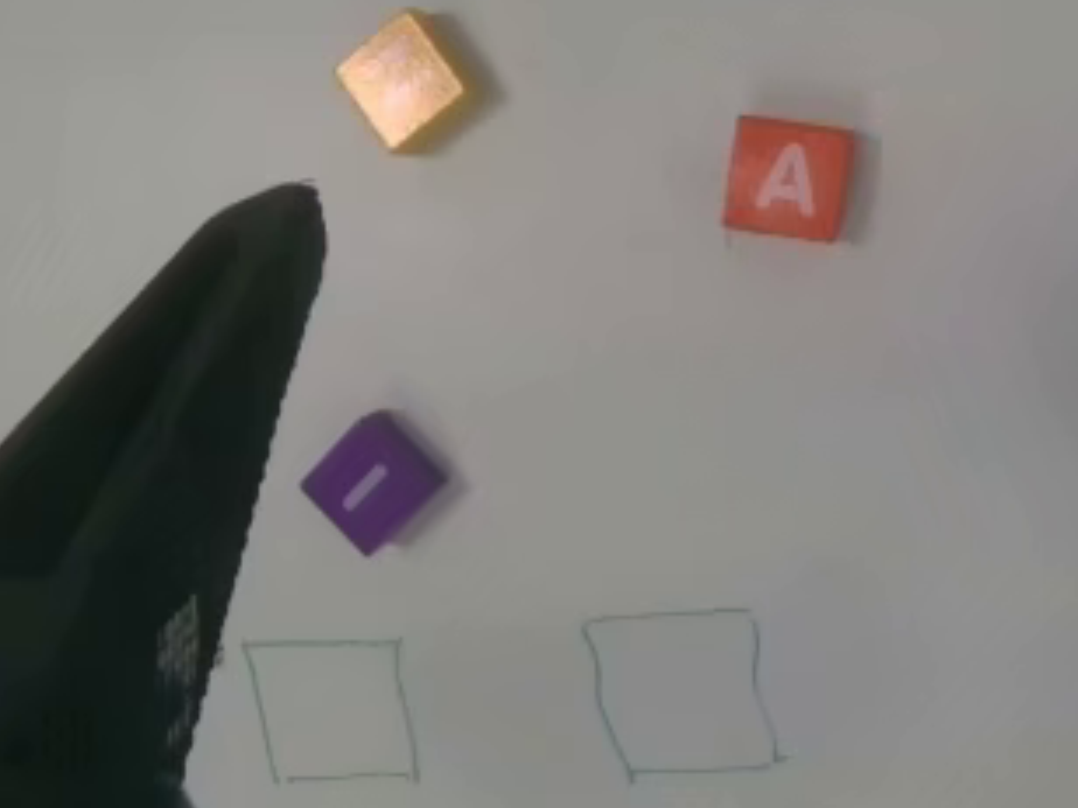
### Horizontal direction for moving the yellow block seen at [397, 75] to the orange block seen at [792, 155]? (left/right)
Right.

### Suppose the fingers open to 49 mm. Is the yellow block seen at [397, 75] narrow enough to slip between them? Write 1 for yes and 0 for no.
1

### Is the orange block seen at [792, 155] under 14 mm wide? Write 1 for yes and 0 for no.
0

